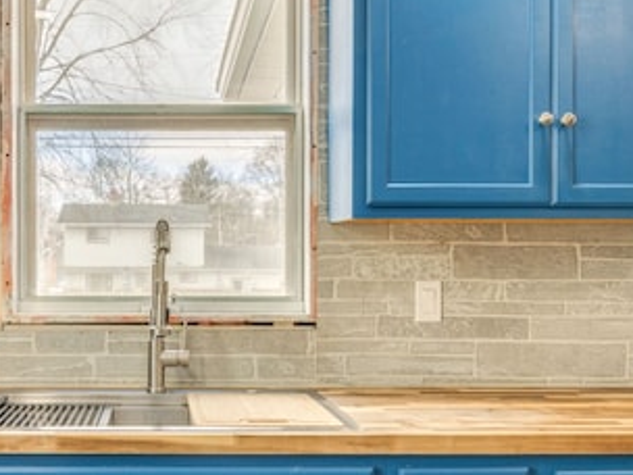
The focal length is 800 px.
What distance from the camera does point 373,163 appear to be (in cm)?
210

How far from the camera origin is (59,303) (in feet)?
7.62

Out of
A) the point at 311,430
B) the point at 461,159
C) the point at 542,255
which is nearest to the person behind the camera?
the point at 311,430

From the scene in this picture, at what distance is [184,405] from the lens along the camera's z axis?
2.20 meters

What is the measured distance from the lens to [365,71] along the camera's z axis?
211 cm

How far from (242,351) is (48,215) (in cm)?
71

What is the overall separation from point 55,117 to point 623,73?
1.56 m

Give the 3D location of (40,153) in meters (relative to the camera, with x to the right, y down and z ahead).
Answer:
(-0.83, -0.26, 2.33)

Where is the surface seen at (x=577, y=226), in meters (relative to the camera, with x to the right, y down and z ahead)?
(0.76, -0.03, 2.52)

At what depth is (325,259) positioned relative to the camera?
7.90 feet

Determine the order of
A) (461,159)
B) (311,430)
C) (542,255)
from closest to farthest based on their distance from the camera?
(311,430) → (461,159) → (542,255)

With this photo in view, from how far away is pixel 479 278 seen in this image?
2486 mm

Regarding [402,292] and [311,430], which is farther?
[402,292]

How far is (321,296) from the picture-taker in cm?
240

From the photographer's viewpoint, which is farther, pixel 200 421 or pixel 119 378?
pixel 119 378

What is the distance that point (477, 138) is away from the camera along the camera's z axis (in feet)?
7.03

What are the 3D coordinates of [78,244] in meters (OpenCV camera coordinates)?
(-0.72, 0.02, 2.35)

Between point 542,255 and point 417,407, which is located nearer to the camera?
point 417,407

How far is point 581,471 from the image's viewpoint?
185 centimetres

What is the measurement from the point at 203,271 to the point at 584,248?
1.13 m

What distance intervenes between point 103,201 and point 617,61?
1448 millimetres

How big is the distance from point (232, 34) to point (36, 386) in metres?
1.21

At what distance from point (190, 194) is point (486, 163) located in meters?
0.85
